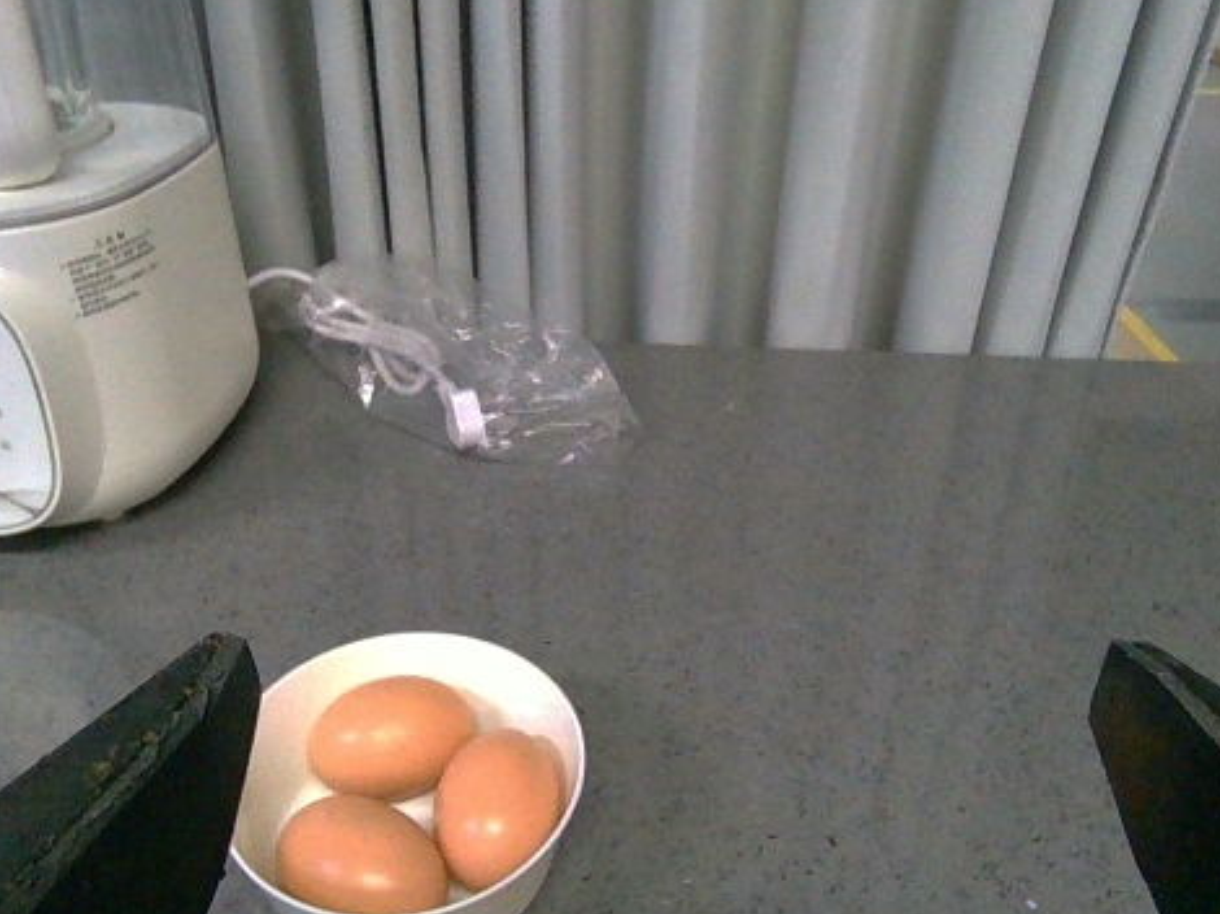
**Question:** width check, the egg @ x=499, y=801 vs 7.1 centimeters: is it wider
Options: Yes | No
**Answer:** No

